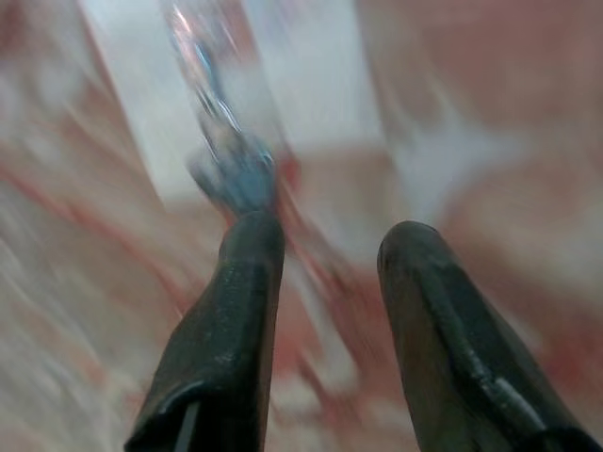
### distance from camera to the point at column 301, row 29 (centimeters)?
approximately 12cm

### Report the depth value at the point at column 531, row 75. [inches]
approximately 4in

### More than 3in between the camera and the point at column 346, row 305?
yes

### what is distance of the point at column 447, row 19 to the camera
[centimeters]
approximately 11cm

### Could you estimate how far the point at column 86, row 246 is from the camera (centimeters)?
approximately 20cm

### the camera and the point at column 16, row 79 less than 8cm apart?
no

